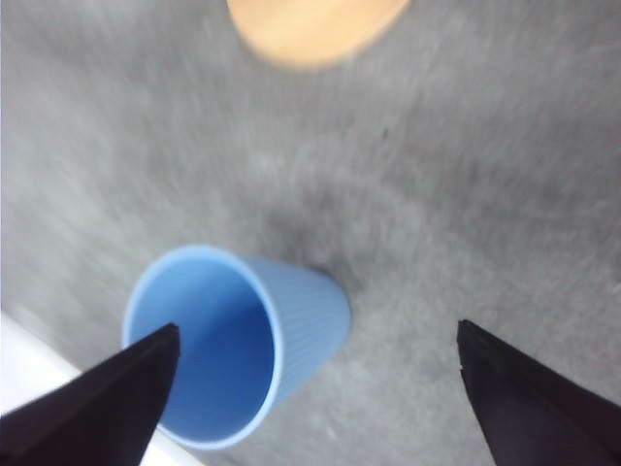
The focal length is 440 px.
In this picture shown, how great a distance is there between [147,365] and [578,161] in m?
0.219

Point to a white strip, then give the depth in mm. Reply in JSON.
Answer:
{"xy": [29, 384], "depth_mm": 395}

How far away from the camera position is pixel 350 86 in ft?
0.915

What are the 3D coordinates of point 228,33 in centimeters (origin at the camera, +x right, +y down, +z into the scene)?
(-6.7, -14.6, 32.5)

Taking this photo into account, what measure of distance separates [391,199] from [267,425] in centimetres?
16.8

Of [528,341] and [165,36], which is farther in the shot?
[165,36]

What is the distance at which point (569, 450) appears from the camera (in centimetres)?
7.8

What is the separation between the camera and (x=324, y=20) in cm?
27.7

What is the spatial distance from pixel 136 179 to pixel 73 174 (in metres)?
0.078

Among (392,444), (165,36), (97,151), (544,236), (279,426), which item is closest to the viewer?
(544,236)

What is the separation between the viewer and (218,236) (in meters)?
0.316

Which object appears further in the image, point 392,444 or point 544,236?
point 392,444

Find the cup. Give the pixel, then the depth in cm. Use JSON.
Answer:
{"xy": [234, 341], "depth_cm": 25.8}

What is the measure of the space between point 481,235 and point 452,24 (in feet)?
0.401

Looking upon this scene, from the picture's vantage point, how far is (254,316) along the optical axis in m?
0.276

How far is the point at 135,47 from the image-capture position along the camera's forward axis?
367mm

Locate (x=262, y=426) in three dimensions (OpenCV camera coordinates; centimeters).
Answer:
(-3.7, 12.9, 29.1)

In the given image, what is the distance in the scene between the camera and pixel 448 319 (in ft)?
0.803

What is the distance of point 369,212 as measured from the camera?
26.8 centimetres
